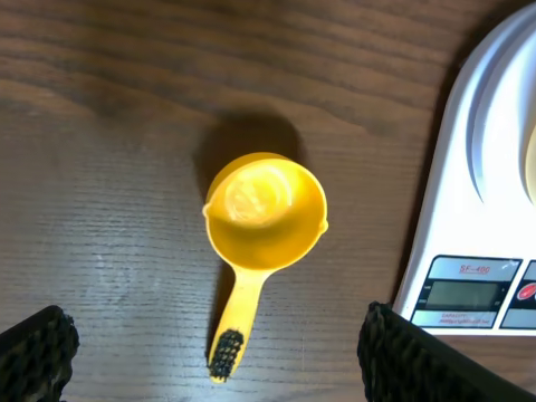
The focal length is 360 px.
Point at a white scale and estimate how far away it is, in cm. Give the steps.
Position in the image: (489, 280)
Endpoints: (484, 40), (484, 334)
Apparent size = 334 − 40 = 294 px
Real size ≈ 19.5 cm
Distance = focal length × real size ÷ apparent size = 360 × 19.5 ÷ 294 = 23.9 cm
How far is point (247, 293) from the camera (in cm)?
20.7
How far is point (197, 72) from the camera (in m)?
0.20
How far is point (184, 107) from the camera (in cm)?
20.0
